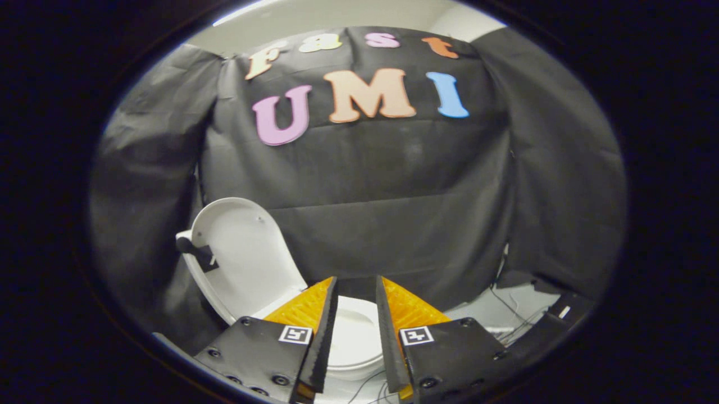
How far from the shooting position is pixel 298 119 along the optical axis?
25.29 inches

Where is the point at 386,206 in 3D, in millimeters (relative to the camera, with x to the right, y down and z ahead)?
(90, -13, 726)

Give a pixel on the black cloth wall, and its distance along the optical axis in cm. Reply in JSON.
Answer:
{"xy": [393, 213], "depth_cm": 73.2}

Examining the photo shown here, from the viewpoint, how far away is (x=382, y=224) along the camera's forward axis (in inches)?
29.12

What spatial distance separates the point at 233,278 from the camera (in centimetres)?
38.0

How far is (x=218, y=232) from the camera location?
379mm

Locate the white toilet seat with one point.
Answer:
[353, 337]

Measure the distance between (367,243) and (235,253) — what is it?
0.508 m

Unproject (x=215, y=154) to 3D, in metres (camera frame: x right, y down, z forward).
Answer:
(-0.739, -0.317, 0.651)

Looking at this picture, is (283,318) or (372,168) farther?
(372,168)

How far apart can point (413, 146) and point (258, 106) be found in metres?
0.744

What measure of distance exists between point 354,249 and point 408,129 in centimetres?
60.2

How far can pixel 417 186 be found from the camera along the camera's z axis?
0.711m

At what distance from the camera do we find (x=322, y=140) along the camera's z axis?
2.187ft

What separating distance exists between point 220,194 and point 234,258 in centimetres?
49.3

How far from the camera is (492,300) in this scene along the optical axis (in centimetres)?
78.1

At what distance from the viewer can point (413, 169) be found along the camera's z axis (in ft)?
2.268

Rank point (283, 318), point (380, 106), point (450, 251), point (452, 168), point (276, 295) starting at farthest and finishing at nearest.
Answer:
point (450, 251) → point (452, 168) → point (380, 106) → point (276, 295) → point (283, 318)

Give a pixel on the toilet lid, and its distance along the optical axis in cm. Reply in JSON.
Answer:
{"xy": [242, 263], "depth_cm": 43.2}

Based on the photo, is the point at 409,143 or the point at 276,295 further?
the point at 409,143
